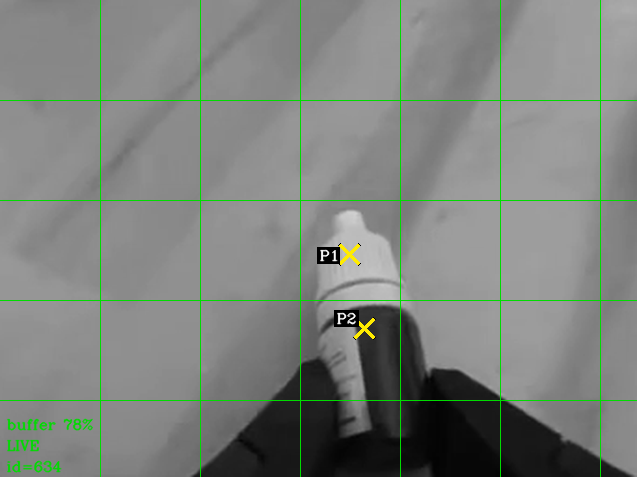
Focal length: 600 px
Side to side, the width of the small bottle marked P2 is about 1.8 cm.
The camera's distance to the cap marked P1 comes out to 11.6 cm.
